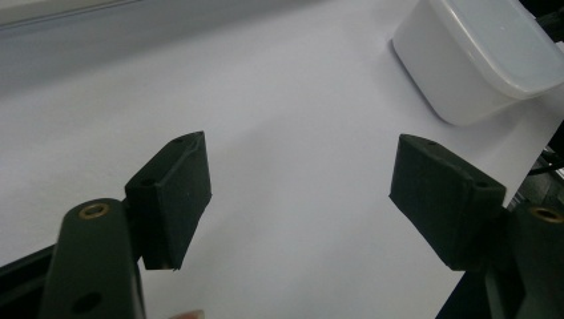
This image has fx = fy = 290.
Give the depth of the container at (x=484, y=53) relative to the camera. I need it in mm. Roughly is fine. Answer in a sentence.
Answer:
From where the picture was taken, the container at (x=484, y=53) is about 206mm away.
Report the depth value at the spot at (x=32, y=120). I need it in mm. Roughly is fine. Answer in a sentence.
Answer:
The estimated depth of the spot at (x=32, y=120) from the camera is 151mm.
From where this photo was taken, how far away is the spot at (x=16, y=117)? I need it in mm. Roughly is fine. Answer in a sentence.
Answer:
From the viewpoint of this photo, the spot at (x=16, y=117) is 149mm away.
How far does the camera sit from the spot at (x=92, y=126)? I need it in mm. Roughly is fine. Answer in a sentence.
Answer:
From where the picture was taken, the spot at (x=92, y=126) is about 159mm away.
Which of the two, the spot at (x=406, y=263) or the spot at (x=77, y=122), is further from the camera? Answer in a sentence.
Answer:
Ranking the spot at (x=406, y=263) and the spot at (x=77, y=122) by depth, the farther comes out as the spot at (x=406, y=263).
